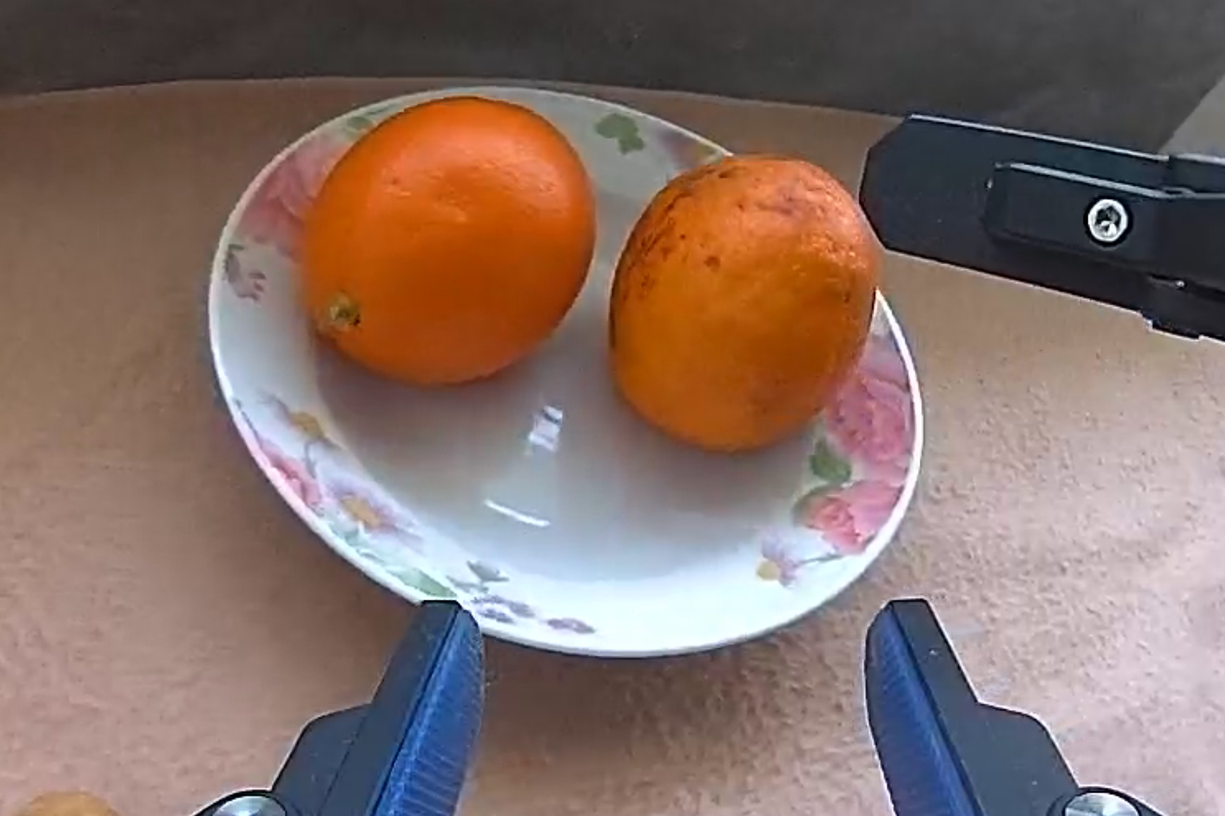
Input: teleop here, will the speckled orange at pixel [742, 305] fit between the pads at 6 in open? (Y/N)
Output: Y
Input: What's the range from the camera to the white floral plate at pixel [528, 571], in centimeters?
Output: 20.6 cm
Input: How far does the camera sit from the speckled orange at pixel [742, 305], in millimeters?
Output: 219 mm
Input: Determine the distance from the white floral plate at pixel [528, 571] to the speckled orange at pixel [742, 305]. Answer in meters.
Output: 0.073 m
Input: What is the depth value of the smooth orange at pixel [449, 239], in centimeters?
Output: 20.7 cm
